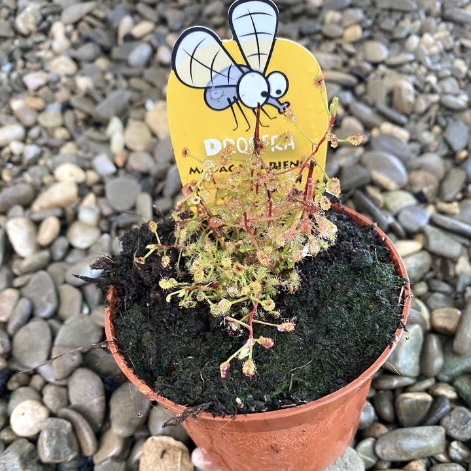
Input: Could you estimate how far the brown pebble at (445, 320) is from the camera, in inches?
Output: That's 10.2in.
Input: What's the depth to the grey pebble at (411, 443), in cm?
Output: The camera is 23.1cm from the grey pebble at (411, 443).
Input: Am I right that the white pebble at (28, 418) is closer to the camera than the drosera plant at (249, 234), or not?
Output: nope
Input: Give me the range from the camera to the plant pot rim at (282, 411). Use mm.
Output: That's 179mm.
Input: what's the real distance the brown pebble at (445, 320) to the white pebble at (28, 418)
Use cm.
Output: About 15.8cm, straight-line.
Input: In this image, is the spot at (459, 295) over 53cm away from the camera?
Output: nope
